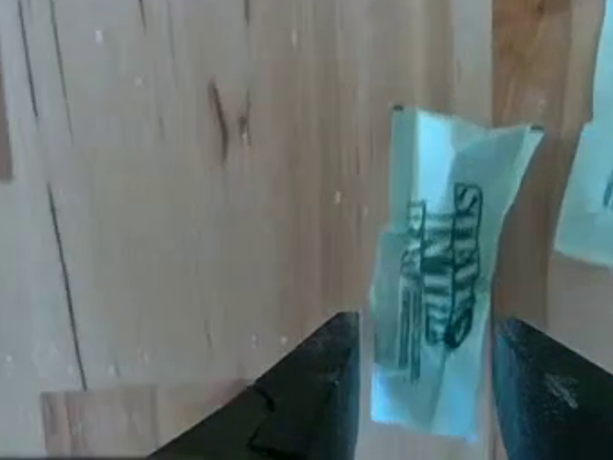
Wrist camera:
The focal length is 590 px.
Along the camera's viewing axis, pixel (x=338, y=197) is 0.110 m out.
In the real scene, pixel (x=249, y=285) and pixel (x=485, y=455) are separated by 0.060 m, point to point.
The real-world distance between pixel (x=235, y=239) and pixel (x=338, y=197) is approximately 0.021 m.
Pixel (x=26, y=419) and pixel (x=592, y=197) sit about 0.114 m from each other.
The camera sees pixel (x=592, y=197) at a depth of 0.103 m.
